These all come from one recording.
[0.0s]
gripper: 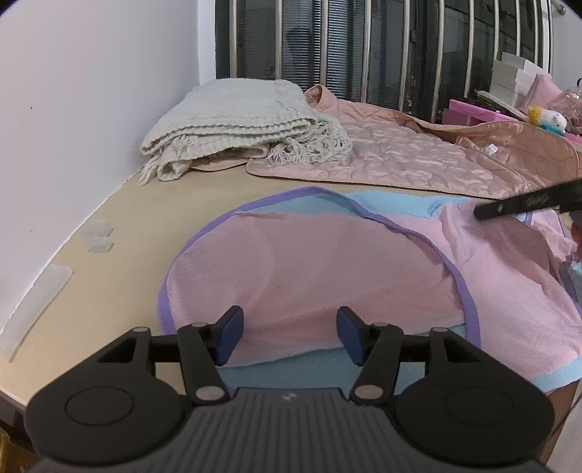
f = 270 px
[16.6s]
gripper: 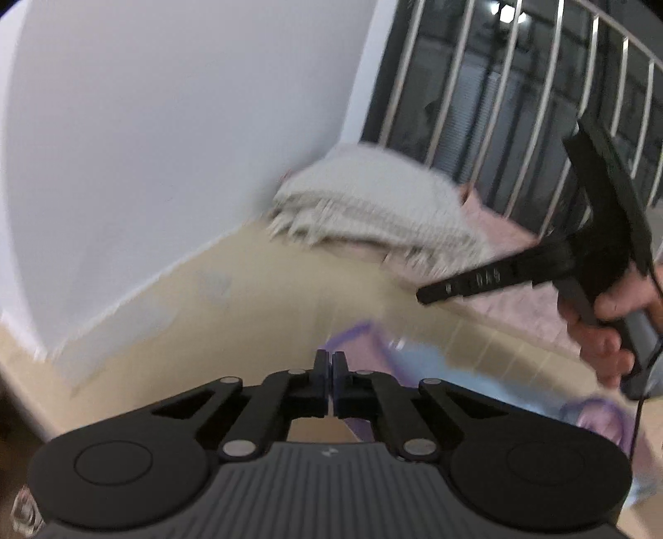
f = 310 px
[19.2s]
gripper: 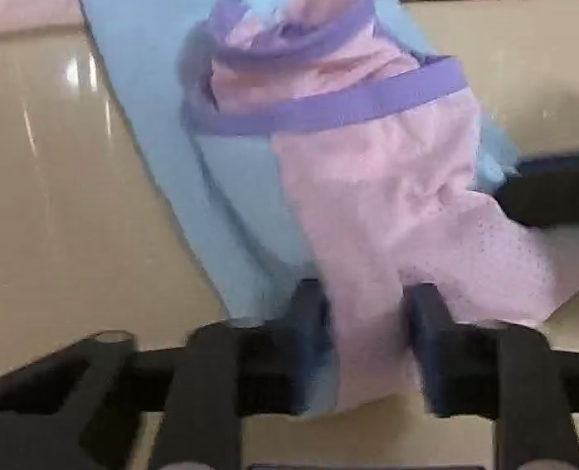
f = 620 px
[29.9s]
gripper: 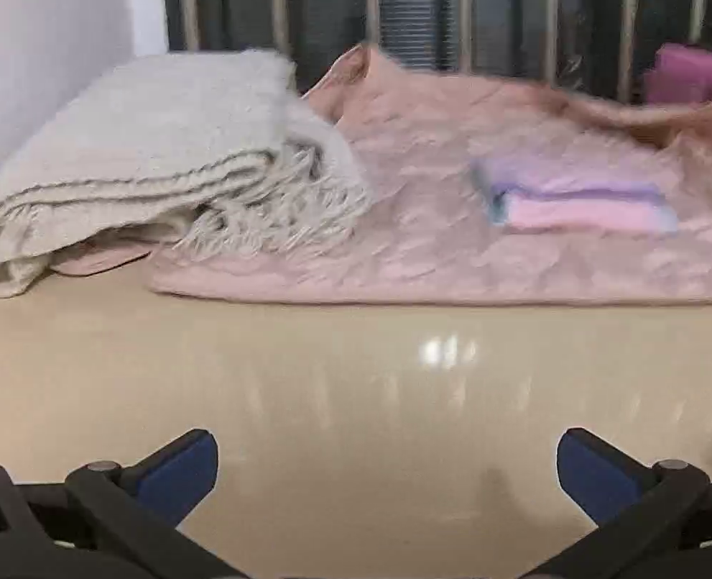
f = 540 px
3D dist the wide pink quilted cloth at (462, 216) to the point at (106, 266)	280mm
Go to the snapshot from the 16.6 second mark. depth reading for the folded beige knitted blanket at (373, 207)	427mm
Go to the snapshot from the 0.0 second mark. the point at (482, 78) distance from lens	672mm
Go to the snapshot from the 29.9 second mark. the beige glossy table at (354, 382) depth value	259mm
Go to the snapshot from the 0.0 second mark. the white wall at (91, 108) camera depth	269mm
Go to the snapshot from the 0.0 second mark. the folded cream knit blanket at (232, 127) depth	383mm
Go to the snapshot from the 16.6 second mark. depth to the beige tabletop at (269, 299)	305mm
